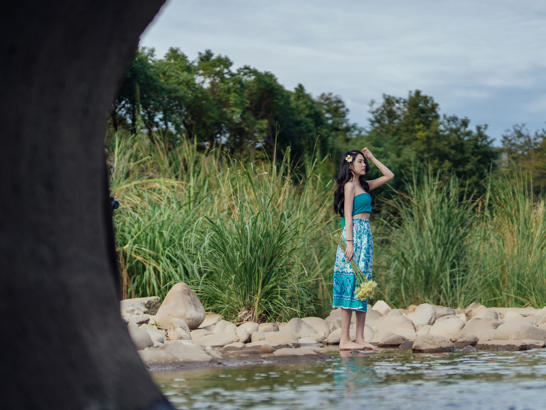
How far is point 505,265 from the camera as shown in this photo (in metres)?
11.1

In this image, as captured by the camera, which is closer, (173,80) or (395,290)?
(395,290)

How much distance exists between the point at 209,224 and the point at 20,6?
6.71 metres

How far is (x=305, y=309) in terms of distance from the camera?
9151mm

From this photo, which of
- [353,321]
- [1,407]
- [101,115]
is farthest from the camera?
[353,321]

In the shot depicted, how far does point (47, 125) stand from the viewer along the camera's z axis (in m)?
3.02

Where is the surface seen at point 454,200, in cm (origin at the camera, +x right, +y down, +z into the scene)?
(253, -6, 1080)

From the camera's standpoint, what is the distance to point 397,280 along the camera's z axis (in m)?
10.7

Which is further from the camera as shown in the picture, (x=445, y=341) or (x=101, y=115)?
(x=445, y=341)

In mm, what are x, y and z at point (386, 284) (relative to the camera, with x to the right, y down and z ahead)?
(1550, 1089, 10695)

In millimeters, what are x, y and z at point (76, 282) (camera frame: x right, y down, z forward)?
(-773, 306, 3186)

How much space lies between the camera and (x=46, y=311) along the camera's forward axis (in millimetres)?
2876

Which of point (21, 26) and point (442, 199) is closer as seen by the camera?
point (21, 26)

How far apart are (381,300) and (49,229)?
7992 mm

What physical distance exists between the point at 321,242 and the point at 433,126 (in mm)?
18224

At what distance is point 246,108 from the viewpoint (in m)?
26.6

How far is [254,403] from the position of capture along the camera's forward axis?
14.2 ft

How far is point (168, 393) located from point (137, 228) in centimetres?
500

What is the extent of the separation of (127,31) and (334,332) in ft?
17.4

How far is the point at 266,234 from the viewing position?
8738 mm

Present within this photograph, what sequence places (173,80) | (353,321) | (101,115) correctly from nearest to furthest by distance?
(101,115), (353,321), (173,80)

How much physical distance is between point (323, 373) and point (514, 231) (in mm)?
6687

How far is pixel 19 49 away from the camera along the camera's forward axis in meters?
2.71
